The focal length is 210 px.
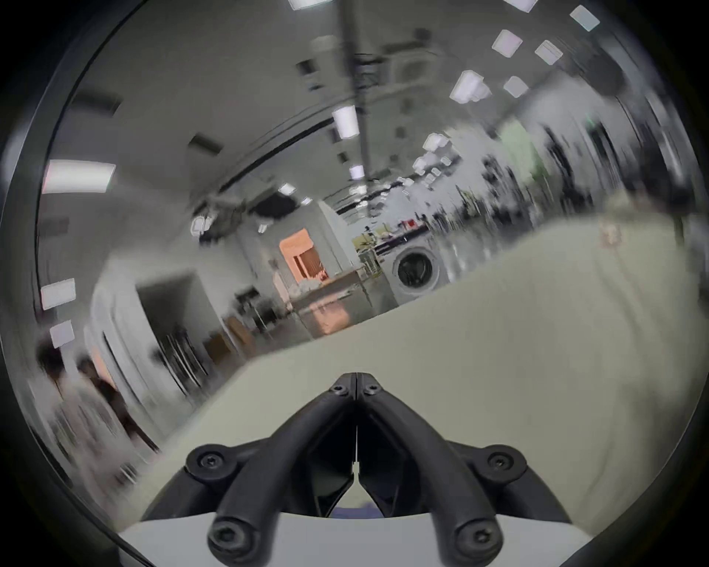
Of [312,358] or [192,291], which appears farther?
[192,291]

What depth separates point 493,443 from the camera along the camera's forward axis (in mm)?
190

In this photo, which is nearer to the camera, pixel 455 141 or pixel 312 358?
pixel 312 358

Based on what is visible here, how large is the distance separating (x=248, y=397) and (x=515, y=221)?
17.254 ft

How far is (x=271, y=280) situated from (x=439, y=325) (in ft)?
20.996

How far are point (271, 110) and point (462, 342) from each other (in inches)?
243.81

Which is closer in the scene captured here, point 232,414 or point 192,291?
point 232,414

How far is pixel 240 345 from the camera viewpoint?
15.366 feet

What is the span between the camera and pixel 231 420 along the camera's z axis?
49.1 cm

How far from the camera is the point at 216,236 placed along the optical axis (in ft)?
18.135

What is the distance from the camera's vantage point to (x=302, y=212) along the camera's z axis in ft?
21.669

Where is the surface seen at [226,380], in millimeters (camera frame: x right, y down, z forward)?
(-1910, 1429, 2524)

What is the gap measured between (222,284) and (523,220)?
7685 mm

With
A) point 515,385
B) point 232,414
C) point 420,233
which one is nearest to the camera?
point 515,385

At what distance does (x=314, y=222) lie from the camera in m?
6.641

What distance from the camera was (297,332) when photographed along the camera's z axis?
3653mm

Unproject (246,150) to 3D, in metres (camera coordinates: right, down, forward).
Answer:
(-3.207, -3.935, 4.808)

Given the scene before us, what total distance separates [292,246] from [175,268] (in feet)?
13.051

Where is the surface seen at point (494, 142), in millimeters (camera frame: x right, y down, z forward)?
(4684, -4752, 4935)

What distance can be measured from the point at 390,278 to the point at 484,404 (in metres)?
1.721

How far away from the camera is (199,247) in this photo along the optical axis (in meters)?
4.724

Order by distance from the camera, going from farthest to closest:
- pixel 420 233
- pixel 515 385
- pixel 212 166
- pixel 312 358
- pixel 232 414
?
pixel 212 166
pixel 420 233
pixel 312 358
pixel 232 414
pixel 515 385

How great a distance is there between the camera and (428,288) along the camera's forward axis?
1.943 meters
